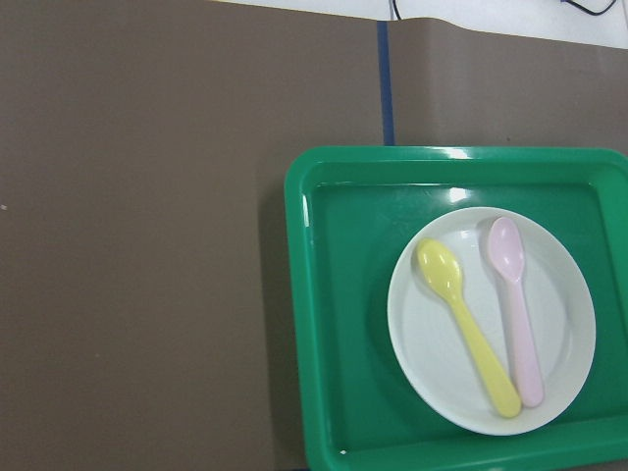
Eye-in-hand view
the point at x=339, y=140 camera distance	0.401 metres.
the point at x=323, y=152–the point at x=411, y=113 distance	0.112 metres.
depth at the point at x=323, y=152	0.360 metres.
